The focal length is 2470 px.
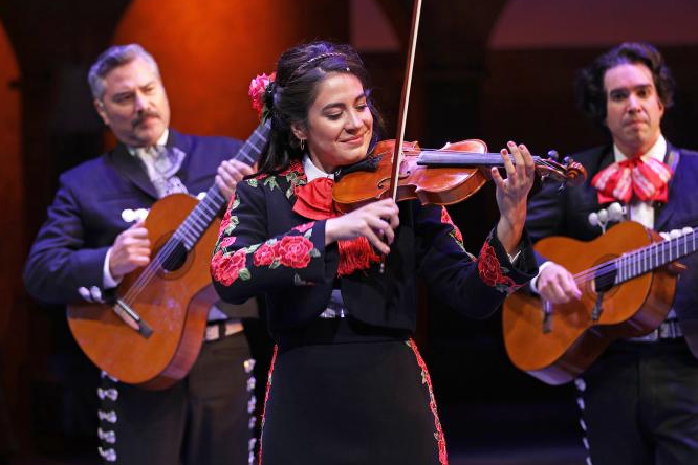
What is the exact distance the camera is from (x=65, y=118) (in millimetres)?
12363

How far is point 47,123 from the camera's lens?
1237 cm

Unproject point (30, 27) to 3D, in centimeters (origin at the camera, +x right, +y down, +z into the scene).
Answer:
(-159, -102, 1235)

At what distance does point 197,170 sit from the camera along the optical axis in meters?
7.16

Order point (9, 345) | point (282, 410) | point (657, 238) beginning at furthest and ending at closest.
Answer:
point (9, 345) > point (657, 238) > point (282, 410)

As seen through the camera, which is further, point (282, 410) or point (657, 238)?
point (657, 238)

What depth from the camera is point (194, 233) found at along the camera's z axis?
265 inches

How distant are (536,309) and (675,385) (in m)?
0.87

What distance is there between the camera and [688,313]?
21.1 ft

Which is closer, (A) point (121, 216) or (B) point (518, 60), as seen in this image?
(A) point (121, 216)

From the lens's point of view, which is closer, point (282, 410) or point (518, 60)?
point (282, 410)

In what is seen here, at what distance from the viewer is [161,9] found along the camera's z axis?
1469 centimetres

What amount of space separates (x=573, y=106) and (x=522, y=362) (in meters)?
7.82

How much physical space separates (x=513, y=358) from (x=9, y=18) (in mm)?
5734

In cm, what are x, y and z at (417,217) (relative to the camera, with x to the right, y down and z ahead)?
(14, -3, 510)

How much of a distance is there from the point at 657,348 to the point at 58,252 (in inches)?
68.8

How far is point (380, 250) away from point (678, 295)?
6.43 ft

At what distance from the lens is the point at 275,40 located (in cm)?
1498

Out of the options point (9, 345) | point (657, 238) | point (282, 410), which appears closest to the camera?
point (282, 410)

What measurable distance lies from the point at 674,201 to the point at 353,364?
2.03 meters

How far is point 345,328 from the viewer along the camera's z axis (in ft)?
16.1

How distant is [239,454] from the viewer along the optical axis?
22.3ft

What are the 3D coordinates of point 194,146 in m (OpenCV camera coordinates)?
(-0.45, -0.25, 7.27)
